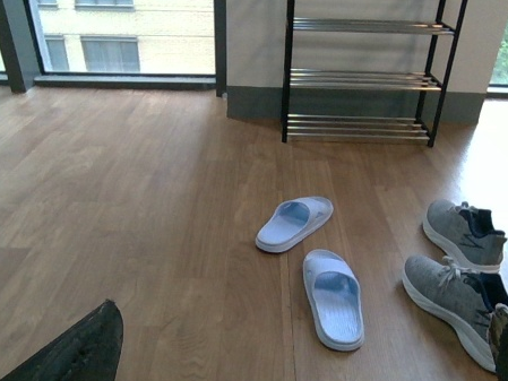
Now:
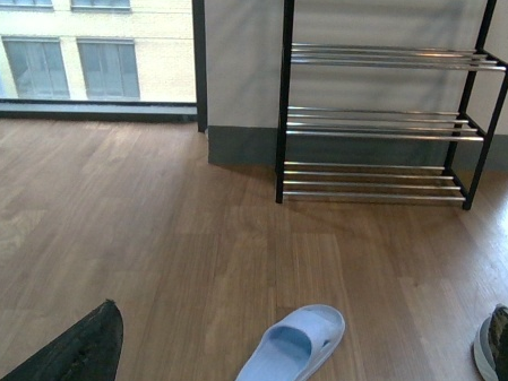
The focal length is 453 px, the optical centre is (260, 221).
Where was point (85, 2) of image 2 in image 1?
[89, 1]
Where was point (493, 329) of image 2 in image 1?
on the gripper
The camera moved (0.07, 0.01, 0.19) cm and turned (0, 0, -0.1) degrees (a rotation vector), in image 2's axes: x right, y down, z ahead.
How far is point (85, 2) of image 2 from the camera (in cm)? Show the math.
Same point in image 1: (89, 1)
Lens distortion: small
With the camera's turn undone = (89, 1) rotated by (0, 0, 0.1) degrees = (89, 1)
Shift in x = 89 - 85 = 4 px, too small to triangulate
Estimated depth: about 163.9 cm
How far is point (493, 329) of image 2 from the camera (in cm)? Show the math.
Same point in image 1: it moves with the camera, so can't triangulate
Estimated depth: about 9.9 cm
